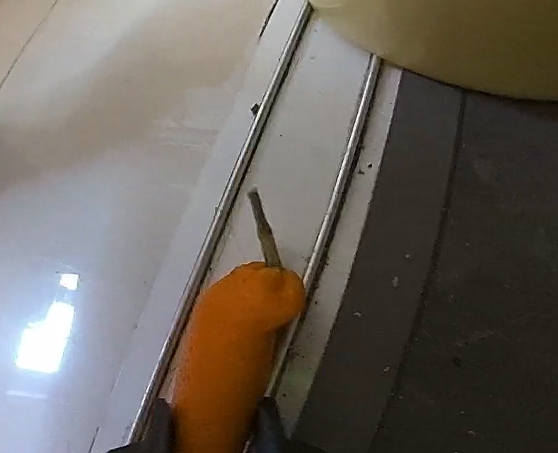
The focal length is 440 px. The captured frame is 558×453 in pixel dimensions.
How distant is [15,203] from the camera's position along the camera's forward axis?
7.33 inches

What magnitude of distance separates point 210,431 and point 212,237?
0.065 meters

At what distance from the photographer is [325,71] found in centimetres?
15.9

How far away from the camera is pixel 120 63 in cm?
20.1

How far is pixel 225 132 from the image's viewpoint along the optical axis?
16.0cm

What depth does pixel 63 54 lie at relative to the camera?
227mm

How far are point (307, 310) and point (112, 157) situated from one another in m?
0.106

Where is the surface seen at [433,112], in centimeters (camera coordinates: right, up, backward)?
(5.3, 4.0, -13.9)

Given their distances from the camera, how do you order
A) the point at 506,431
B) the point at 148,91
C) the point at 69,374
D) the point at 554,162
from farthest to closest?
the point at 148,91
the point at 69,374
the point at 554,162
the point at 506,431

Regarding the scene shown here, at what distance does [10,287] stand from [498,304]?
0.618 ft

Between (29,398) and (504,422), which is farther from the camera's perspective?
(29,398)

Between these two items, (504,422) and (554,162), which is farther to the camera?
(554,162)

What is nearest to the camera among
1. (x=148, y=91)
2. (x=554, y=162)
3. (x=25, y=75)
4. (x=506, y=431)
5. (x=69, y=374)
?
(x=506, y=431)

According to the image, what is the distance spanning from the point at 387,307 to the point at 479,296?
27 millimetres

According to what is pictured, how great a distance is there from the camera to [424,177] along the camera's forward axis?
0.131 meters

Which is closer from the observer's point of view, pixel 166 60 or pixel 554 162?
pixel 554 162

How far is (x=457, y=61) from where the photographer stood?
127mm

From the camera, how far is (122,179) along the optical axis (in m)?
0.167

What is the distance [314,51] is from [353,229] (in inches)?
3.08

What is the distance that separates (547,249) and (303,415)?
87 millimetres

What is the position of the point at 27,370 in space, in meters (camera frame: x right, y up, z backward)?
(-0.099, -0.055, -0.146)

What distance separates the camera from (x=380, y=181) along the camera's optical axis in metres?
0.135

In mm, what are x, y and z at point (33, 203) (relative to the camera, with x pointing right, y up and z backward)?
(-113, 15, -181)
